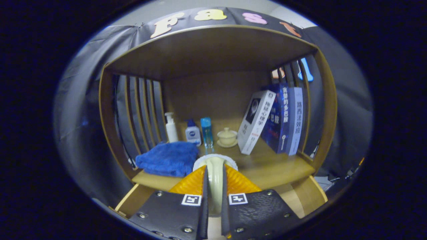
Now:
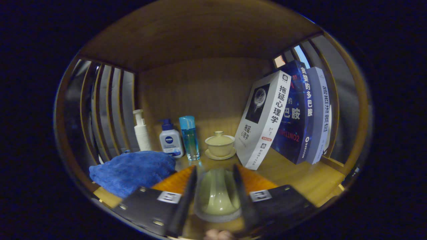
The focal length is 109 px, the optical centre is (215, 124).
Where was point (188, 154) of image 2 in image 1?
[205, 143]
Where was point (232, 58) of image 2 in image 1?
[237, 71]
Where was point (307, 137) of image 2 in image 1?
[284, 135]
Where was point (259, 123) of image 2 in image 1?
[251, 124]
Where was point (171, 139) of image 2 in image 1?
[194, 133]
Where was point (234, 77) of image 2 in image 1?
[238, 88]
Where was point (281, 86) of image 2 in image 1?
[267, 102]
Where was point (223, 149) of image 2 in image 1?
[229, 140]
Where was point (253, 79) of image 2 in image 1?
[253, 89]
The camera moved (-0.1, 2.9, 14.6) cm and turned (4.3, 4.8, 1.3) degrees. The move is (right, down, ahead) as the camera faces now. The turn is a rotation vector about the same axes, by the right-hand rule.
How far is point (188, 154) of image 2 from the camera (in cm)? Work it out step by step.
Match in image 1: (205, 143)
Lens distortion: too large to triangulate
Estimated depth ≈ 27.9 cm
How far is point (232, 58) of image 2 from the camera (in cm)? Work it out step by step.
Match in image 1: (237, 71)
Lens distortion: too large to triangulate
Estimated depth ≈ 32.6 cm
